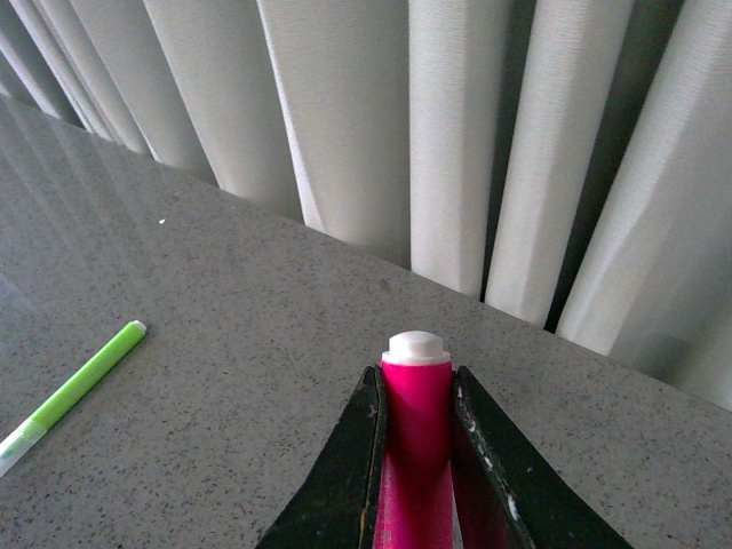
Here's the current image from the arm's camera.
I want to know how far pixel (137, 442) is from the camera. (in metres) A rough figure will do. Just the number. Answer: 0.32
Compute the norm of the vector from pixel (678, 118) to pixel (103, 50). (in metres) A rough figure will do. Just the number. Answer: 0.53
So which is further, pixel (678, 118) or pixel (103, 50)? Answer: pixel (103, 50)
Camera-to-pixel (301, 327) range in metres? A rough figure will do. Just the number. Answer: 0.38
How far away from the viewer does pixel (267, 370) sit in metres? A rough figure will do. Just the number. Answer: 0.35
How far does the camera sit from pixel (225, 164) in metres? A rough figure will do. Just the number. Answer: 0.49
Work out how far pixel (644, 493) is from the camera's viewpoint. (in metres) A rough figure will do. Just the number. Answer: 0.27
